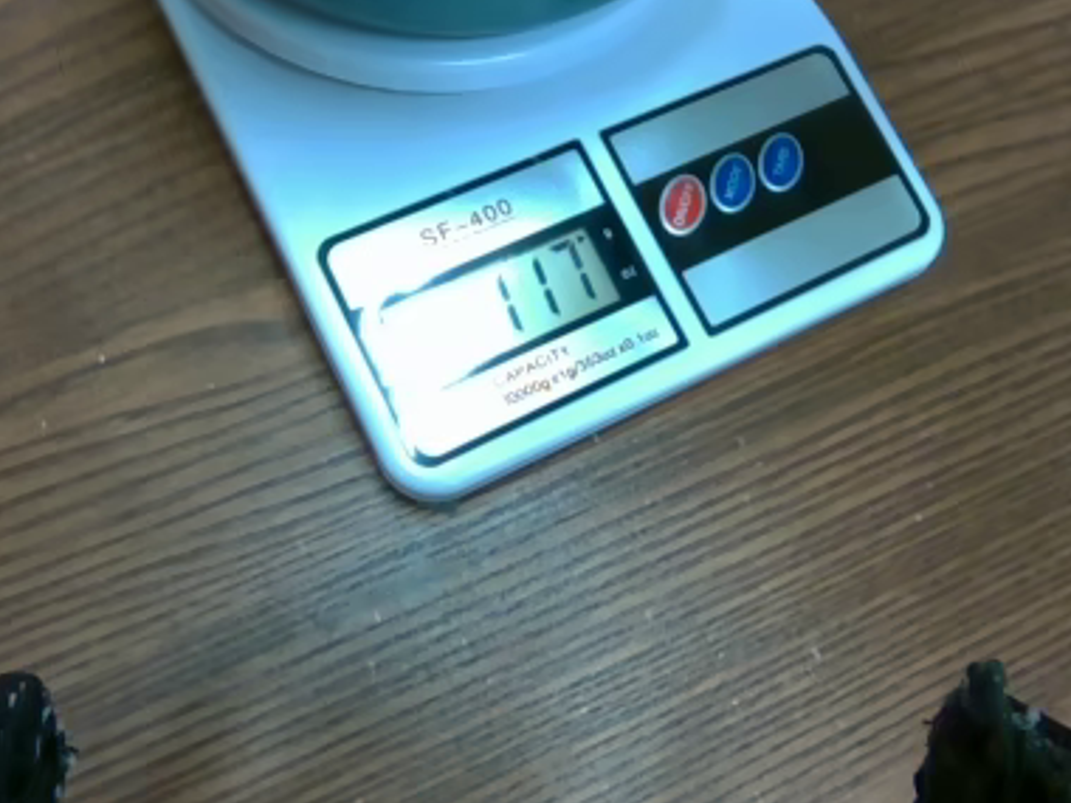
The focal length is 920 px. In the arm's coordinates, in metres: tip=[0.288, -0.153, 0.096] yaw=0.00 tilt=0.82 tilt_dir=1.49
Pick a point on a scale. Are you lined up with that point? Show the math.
Scale: at (584, 201)
Spot straight below the gripper: (461, 737)
Error right in the image ≈ 0.024 m
Error up in the image ≈ 0.118 m
Image right, in the arm's axes = (cos(yaw), sin(yaw)) = (cos(0.00), sin(0.00)) = (1.000, 0.000)
Image up, in the arm's axes = (-sin(yaw), cos(yaw)) = (0.000, 1.000)
Move = error right · image right + error up · image up = 0.024 · (1.000, 0.000) + 0.118 · (0.000, 1.000) = (0.024, 0.118) m
Goal = tip + move = (0.288, -0.153) + (0.024, 0.118) = (0.312, -0.035) m
Distance to move = √(0.024² + 0.118²) = 0.120 m
Lined up (within 0.02 m)? 0.120 ≥ 0.02, so no
